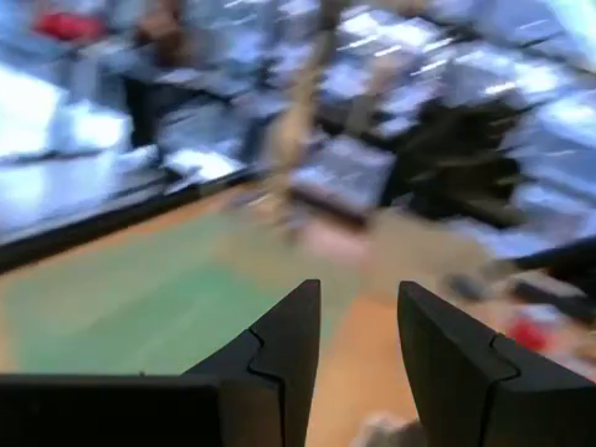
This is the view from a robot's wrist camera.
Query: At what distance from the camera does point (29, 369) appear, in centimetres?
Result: Looks like 29 centimetres.
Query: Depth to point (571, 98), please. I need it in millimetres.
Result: The depth is 2884 millimetres.
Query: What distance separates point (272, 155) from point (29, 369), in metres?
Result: My estimate is 0.38 metres.
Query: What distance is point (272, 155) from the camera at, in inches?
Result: About 23 inches from the camera.
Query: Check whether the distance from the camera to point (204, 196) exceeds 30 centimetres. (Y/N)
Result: Y
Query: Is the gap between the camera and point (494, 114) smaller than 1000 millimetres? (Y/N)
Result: Y
